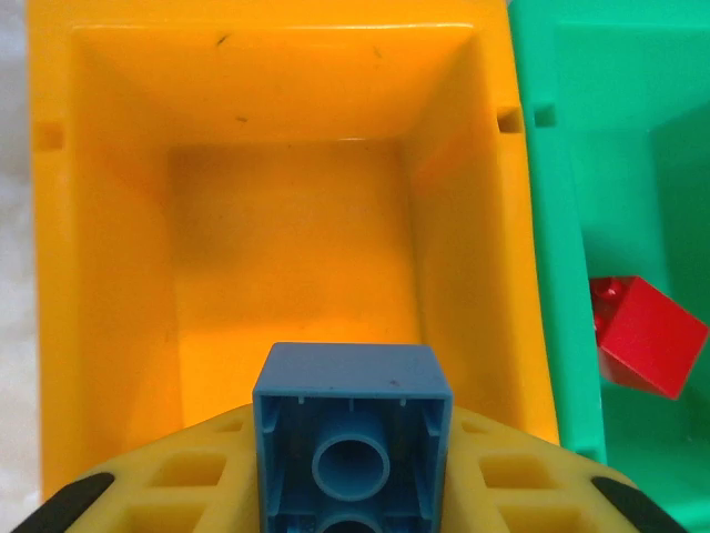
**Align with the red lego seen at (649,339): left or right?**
Right, judging by the image.

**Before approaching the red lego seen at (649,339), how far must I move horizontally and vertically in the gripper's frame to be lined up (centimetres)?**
To line the gripper up with the red lego seen at (649,339) in its own frame, it should move 11.2 centimeters to the right and 2.3 centimeters down.

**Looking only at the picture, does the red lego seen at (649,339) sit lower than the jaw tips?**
No.

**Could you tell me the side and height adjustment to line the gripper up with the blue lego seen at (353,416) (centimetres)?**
Correction is 0.0 centimeters to the right and 2.0 centimeters up.

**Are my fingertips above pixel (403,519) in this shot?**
Yes.

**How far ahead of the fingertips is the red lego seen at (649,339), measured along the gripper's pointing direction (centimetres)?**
6.6 centimeters in the pointing direction.

